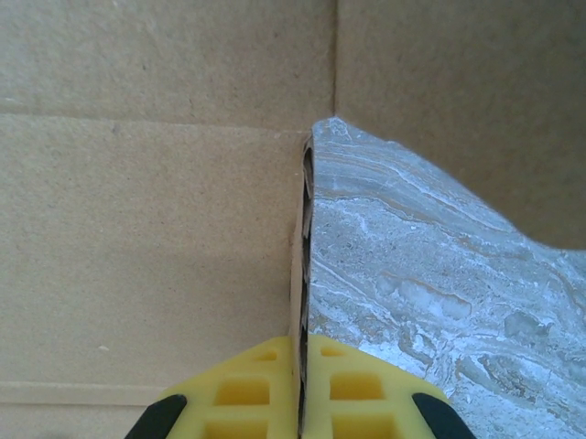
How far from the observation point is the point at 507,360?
0.789ft

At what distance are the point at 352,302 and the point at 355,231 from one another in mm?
54

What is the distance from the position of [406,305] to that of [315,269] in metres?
0.07

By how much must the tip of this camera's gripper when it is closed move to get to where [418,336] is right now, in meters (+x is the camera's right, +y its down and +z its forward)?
(0.085, 0.045, 0.151)

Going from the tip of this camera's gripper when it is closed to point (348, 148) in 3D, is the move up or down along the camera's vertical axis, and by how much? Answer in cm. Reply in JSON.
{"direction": "up", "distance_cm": 9.7}

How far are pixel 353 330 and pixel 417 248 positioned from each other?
8.1 centimetres

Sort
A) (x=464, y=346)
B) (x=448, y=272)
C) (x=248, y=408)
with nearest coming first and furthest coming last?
(x=248, y=408) → (x=464, y=346) → (x=448, y=272)

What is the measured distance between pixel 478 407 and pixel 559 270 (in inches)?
4.93

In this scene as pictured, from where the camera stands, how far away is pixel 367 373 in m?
0.07

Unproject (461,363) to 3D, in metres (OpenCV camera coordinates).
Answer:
(0.112, 0.097, 0.239)

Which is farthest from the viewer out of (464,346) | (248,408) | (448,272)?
(448,272)

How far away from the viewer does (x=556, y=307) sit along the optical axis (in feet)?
0.85

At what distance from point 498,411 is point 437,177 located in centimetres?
17.4

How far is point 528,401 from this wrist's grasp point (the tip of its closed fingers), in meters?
0.22

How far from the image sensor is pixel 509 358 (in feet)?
0.79

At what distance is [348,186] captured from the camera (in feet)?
0.96

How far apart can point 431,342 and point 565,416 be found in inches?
3.62

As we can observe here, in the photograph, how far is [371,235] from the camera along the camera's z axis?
274 mm

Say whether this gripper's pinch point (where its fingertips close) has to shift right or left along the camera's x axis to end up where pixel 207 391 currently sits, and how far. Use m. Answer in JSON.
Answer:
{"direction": "left", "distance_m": 0.017}

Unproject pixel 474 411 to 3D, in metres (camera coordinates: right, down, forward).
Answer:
(0.116, 0.123, 0.227)

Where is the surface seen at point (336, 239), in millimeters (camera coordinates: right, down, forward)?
(32, 15, 271)

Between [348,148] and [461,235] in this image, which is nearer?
[461,235]

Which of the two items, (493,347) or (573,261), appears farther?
(573,261)

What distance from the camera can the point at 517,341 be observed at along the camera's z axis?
9.69 inches

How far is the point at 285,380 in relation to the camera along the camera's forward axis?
0.07m

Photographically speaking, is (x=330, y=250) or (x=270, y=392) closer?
(x=270, y=392)

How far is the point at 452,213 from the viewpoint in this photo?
286 mm
